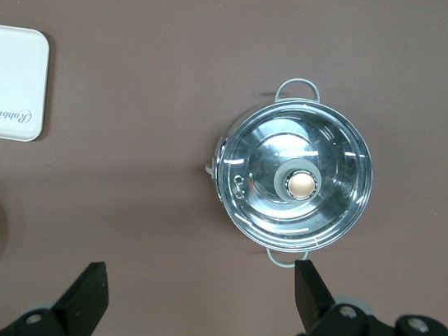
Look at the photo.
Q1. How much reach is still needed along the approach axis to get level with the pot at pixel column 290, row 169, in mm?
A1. around 306 millimeters

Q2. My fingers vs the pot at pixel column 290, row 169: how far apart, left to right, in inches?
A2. right 4.5 inches

